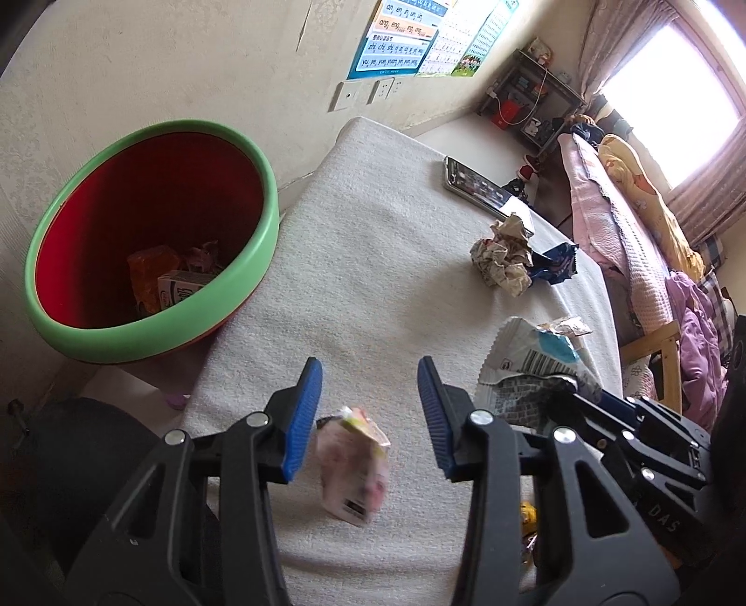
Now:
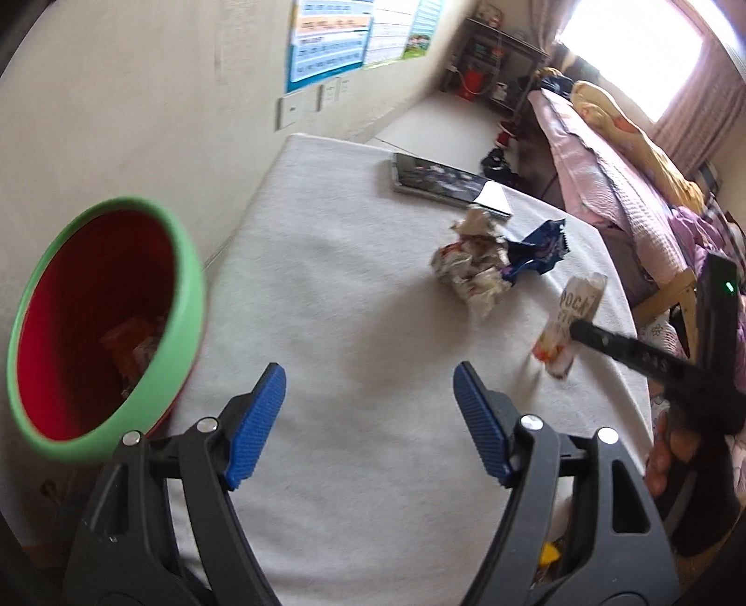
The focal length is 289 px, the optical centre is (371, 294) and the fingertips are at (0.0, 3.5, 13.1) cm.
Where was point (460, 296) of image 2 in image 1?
[492, 280]
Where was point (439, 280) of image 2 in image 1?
[476, 266]
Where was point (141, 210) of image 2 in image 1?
[228, 139]
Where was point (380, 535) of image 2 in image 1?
[403, 475]
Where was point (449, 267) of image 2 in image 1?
[490, 254]
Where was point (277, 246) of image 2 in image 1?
[347, 204]
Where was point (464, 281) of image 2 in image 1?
[502, 266]
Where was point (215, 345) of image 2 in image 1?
[281, 271]
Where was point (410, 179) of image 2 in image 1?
[459, 181]
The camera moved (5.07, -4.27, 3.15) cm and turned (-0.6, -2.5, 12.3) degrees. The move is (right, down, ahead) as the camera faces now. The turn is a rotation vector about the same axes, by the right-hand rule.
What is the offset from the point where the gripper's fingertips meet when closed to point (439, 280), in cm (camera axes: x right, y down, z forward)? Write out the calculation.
In image 1: (476, 266)
Lens distortion: too large to triangulate
Depth: about 25.5 cm
Right of the camera: about 6.2 cm
Down from the camera: about -1.2 cm
Offset = (right, down, depth) - fingertips = (6.2, -1.2, 25.5) - (0.0, 3.5, 13.1) = (6.2, -4.7, 12.4) cm
Between the fingers? no
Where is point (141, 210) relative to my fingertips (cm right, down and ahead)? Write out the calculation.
In image 1: (228, 139)
Lens distortion: too large to triangulate
Depth: about 19.3 cm
Right of the camera: about -21.0 cm
Down from the camera: about -7.6 cm
Offset = (right, down, depth) - fingertips = (-21.0, -7.6, 19.3) - (0.0, 3.5, 13.1) = (-21.0, -11.1, 6.2) cm
Between the fingers? no
